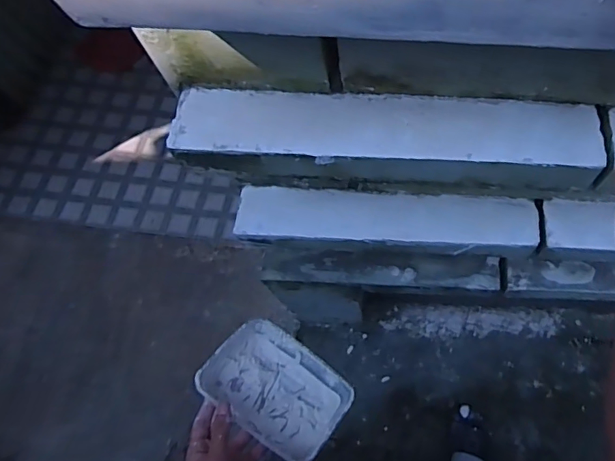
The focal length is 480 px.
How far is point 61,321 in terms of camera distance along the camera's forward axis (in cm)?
173.6

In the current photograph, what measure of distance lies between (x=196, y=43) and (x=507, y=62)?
355mm

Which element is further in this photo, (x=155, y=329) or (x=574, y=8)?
(x=155, y=329)

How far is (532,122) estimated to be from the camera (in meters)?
0.56

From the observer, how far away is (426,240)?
2.717 feet

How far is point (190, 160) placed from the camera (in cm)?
65.5

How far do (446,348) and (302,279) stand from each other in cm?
63.5

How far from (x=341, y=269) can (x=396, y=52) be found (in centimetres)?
65.0

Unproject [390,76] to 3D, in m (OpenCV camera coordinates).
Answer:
(0.100, -0.184, 0.561)

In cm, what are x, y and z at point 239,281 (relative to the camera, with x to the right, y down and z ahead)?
(-21.2, 16.8, 172.8)

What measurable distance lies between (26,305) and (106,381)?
0.35m

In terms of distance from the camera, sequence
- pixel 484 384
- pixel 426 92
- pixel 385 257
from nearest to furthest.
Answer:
pixel 426 92 < pixel 385 257 < pixel 484 384

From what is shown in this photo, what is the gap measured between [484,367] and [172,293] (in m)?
1.05

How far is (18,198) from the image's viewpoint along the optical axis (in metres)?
1.93

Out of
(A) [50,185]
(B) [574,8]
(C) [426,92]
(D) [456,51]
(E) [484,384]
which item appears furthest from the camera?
(A) [50,185]

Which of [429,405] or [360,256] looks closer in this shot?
[360,256]

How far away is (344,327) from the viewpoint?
154.3cm

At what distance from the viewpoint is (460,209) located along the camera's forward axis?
0.82 m

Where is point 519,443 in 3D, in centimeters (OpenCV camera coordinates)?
(63.0, 63.2, 137.2)

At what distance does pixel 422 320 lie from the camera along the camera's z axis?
4.968 feet

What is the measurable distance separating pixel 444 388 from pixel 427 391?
2.08 inches

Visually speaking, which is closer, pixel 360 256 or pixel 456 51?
pixel 456 51

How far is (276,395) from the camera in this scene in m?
0.64
